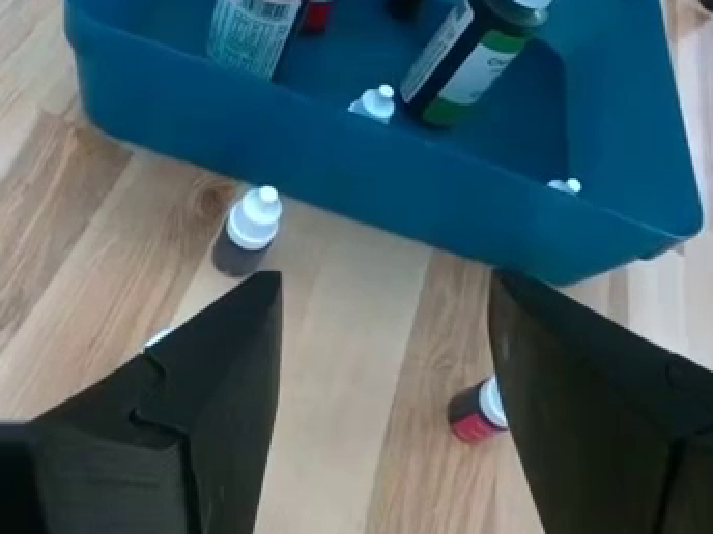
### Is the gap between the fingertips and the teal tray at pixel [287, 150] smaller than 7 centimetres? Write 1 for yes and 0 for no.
0

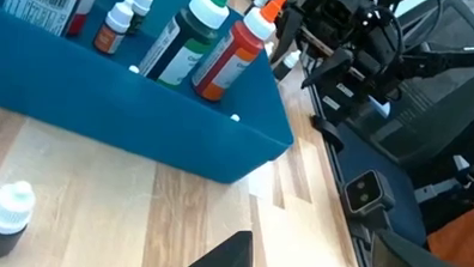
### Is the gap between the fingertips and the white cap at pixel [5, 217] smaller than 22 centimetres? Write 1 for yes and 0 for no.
1

